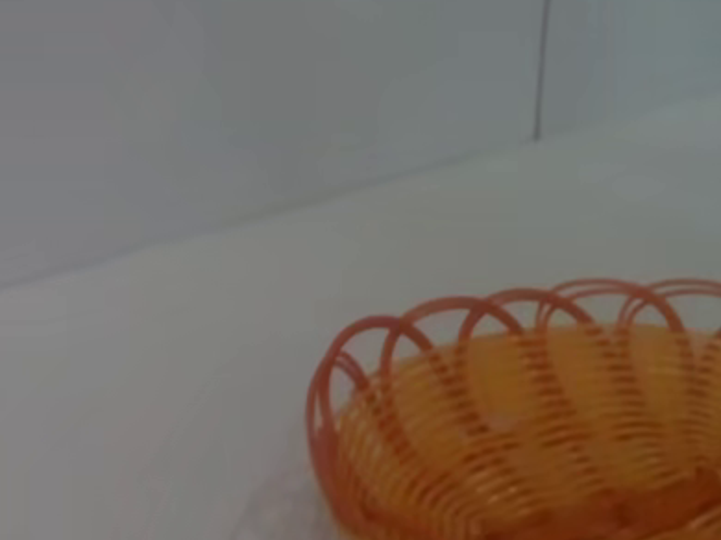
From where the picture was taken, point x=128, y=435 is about 0.370 m away.
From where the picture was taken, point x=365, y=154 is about 0.601 m away.
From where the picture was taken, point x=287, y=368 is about 0.415 m away.
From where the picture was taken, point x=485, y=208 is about 0.587 m away.
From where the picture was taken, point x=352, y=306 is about 0.467 m away.
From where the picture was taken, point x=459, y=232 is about 0.551 m away.
